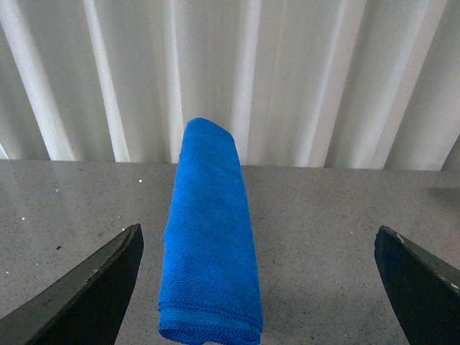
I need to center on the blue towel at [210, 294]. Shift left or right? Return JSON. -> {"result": "left"}
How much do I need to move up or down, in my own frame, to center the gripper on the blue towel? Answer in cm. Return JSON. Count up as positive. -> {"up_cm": -14.3}
